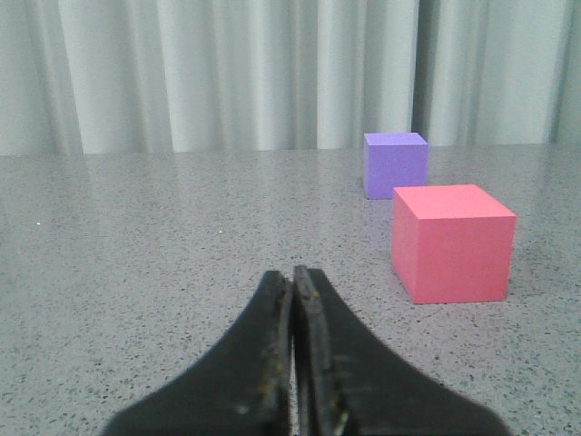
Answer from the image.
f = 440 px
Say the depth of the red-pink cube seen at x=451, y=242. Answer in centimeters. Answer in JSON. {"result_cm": 27.6}
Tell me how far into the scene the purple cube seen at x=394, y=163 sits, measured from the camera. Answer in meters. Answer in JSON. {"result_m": 0.465}
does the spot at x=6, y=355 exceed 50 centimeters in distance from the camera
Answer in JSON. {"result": false}
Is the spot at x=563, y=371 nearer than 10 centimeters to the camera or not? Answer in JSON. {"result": false}
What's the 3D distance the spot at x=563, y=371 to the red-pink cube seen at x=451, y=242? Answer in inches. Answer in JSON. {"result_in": 3.4}
